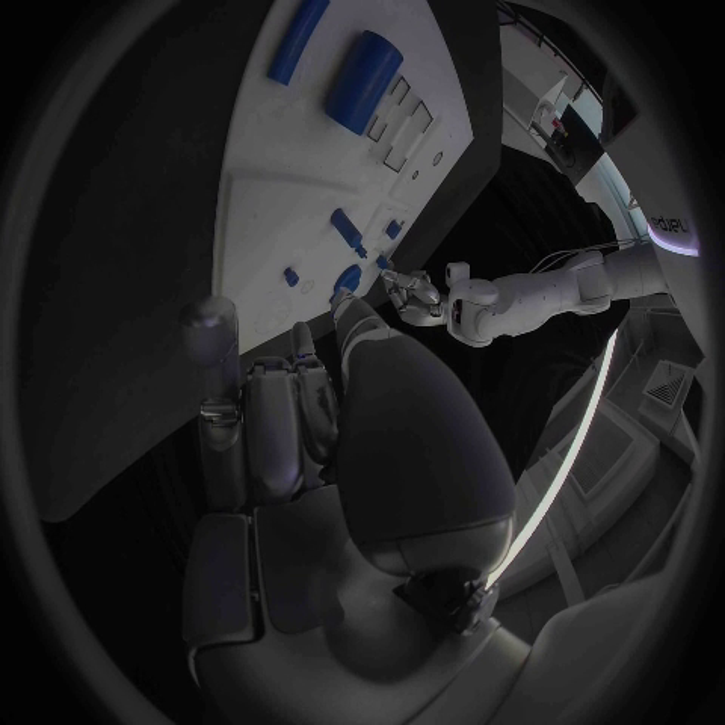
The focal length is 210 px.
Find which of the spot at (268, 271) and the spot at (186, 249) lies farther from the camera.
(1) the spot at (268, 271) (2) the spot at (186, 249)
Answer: 1
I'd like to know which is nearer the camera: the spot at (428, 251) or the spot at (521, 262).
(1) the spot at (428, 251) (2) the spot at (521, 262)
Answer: 1
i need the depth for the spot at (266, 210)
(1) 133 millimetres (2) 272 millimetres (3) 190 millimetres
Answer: 1
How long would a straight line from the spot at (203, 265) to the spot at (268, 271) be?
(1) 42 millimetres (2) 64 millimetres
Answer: 2
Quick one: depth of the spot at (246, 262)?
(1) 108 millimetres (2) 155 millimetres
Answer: 2
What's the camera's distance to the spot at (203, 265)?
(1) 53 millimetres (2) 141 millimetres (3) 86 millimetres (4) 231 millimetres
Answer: 2
